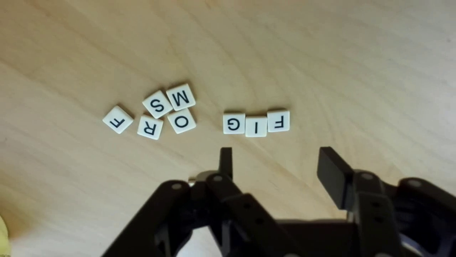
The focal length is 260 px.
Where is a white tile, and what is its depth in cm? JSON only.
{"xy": [118, 120], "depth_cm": 21.7}
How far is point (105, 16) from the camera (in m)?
0.184
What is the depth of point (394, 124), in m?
0.225
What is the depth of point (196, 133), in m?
0.229
